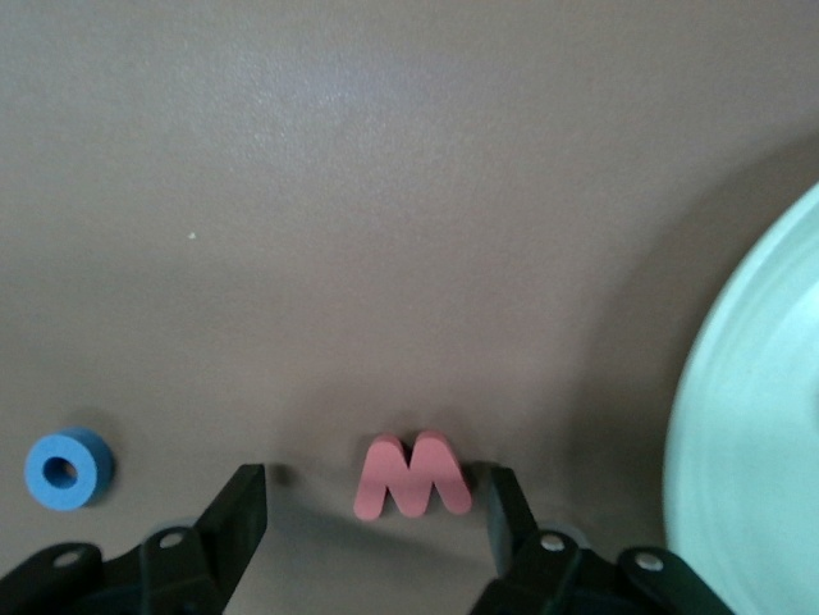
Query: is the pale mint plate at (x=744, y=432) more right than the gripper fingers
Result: Yes
